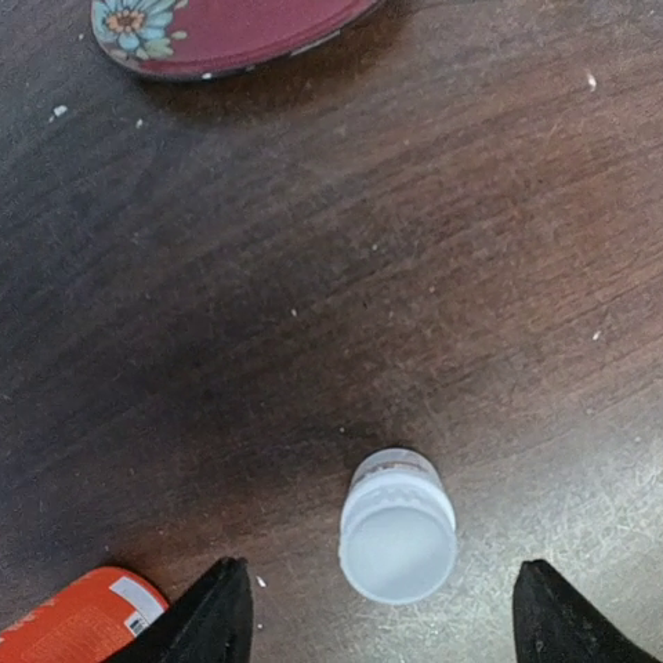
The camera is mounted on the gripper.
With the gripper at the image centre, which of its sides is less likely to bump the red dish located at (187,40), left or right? right
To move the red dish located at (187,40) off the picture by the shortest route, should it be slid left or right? left
